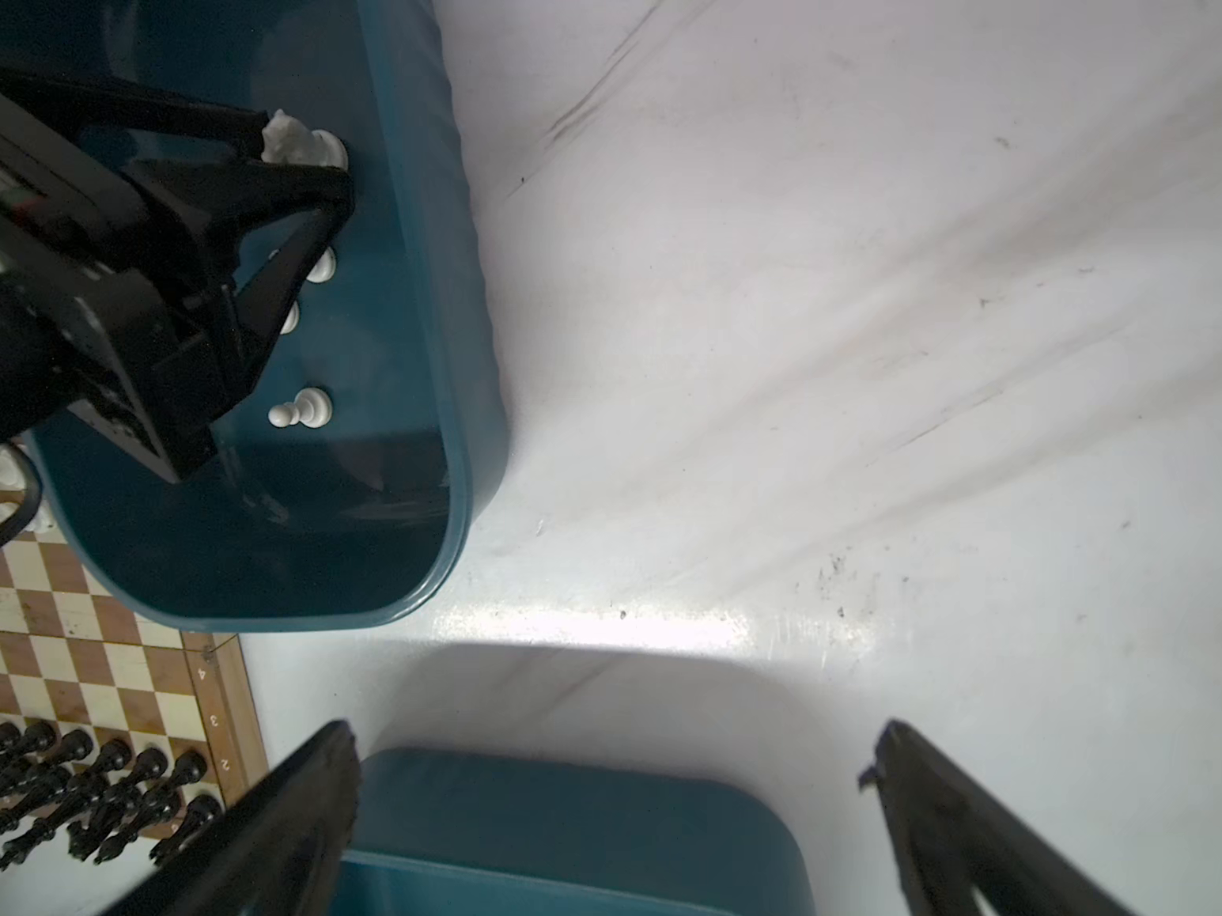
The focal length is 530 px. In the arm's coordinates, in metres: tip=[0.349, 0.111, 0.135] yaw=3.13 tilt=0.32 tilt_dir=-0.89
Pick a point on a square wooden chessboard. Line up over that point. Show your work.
Square wooden chessboard: at (22, 647)
Where the gripper would land: (670, 514)
Offset right in the image ≈ -0.348 m
Offset up in the image ≈ -0.092 m
Image right, in the arm's axes = (cos(yaw), sin(yaw)) = (cos(3.13), sin(3.13)) = (-1.000, 0.012)
Image up, in the arm's axes = (-sin(yaw), cos(yaw)) = (-0.012, -1.000)
Move = offset right × image right + offset up × image up = -0.348 × (-1.000, 0.012) + (-0.092) × (-0.012, -1.000) = (0.349, 0.088) m
New position = tip + move = (0.349, 0.111) + (0.349, 0.088) = (0.698, 0.199) m
Distance to move = √(0.349² + 0.088²) = 0.360 m
Already lined up (within 0.02 m)? 0.360 ≥ 0.02, so no
